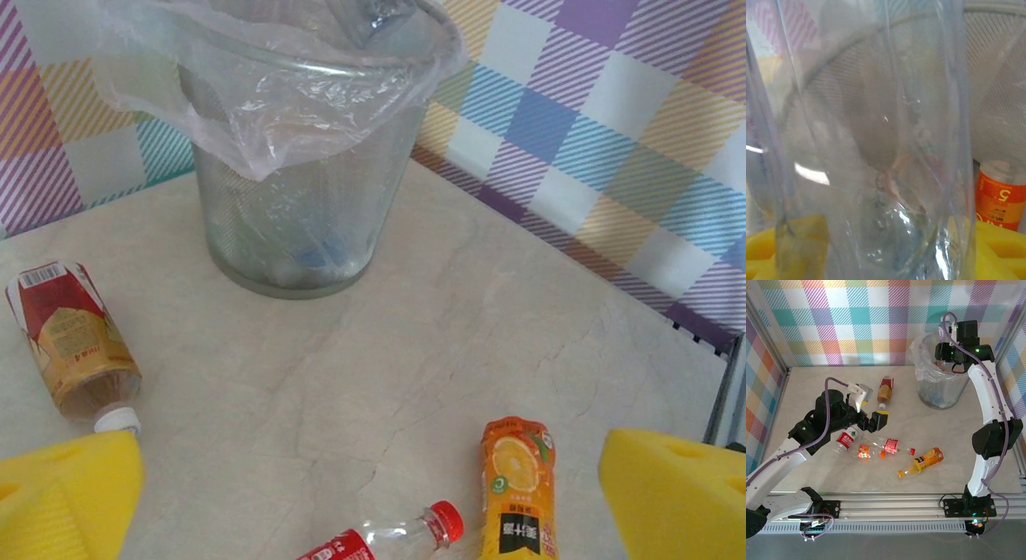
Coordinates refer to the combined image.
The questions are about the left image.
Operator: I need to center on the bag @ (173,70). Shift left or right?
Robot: Going by the photo, left.
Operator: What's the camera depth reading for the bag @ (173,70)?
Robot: Approximately 13.2 inches.
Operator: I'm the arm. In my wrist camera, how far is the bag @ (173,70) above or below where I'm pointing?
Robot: Offset is 2.6 inches up.
